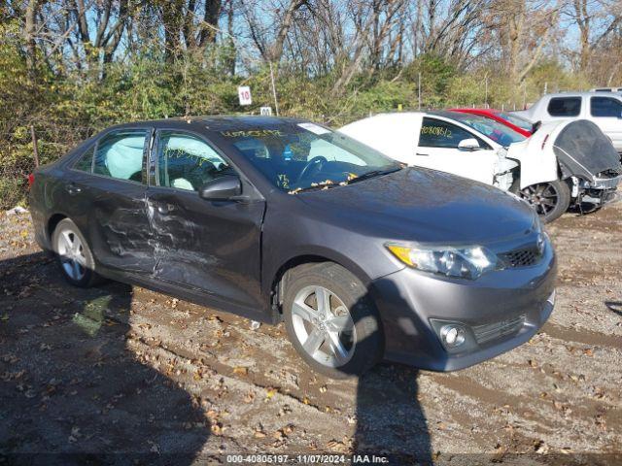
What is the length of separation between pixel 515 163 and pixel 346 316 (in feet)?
16.0

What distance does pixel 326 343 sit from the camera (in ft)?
11.8

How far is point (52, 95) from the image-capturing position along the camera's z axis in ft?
33.7

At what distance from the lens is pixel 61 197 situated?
205 inches

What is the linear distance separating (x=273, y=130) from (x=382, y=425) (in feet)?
8.06

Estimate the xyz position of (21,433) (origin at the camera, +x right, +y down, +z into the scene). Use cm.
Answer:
(-162, 113, 313)

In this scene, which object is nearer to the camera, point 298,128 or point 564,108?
point 298,128

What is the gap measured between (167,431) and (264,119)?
2711mm

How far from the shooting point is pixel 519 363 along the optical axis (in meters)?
3.70

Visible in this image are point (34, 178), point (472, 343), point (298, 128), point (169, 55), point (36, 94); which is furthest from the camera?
point (169, 55)

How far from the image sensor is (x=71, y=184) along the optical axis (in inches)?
201

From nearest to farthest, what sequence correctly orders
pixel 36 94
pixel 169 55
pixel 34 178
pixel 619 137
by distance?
pixel 34 178, pixel 36 94, pixel 619 137, pixel 169 55

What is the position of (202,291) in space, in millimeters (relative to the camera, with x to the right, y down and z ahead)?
(-798, 433, 4102)

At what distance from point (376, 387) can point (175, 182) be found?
2.14 m

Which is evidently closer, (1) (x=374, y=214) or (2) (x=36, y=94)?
(1) (x=374, y=214)

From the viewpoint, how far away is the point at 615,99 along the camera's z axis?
40.6ft

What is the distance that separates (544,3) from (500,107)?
237 inches

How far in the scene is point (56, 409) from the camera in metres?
3.37

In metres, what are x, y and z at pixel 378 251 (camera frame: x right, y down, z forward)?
(0.39, 0.11, 3.17)

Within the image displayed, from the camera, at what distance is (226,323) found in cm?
450

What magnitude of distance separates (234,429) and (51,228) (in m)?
3.44

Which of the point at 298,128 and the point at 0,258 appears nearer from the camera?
the point at 298,128

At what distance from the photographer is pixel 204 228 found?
3.99 m
